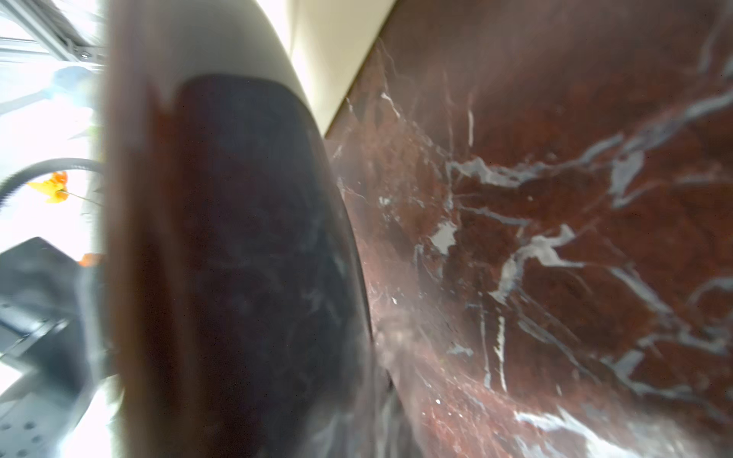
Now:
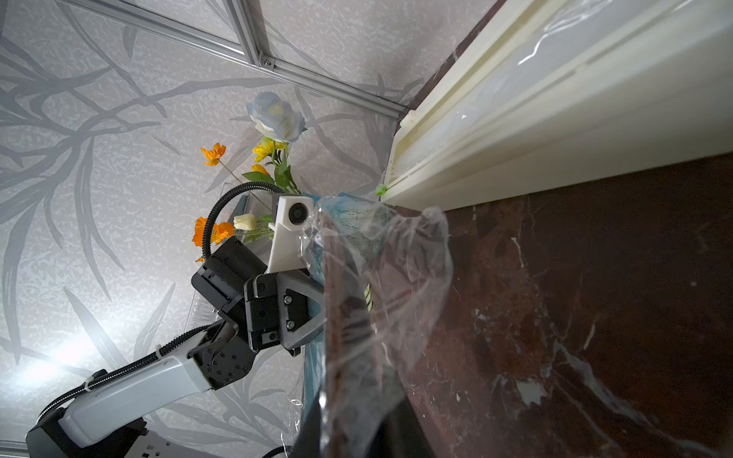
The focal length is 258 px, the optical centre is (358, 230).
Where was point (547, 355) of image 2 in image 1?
[444, 185]
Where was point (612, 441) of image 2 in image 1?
[523, 220]
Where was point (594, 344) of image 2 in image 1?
[477, 131]
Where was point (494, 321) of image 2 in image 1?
[396, 195]
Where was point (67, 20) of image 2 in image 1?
out of view
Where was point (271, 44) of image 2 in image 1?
[77, 27]
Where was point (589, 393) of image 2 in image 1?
[489, 188]
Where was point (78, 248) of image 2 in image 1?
out of view
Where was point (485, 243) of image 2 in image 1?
[366, 124]
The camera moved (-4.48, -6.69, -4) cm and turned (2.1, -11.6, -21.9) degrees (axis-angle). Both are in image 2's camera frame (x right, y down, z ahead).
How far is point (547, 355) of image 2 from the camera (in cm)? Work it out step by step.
Match in image 1: (444, 185)
Lens distortion: small, but non-square pixels can throw off triangulation
Depth by eye: about 16.0 cm
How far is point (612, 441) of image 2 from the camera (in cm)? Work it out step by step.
Match in image 1: (523, 220)
Lens distortion: small, but non-square pixels can throw off triangulation
Depth by eye: about 12.2 cm
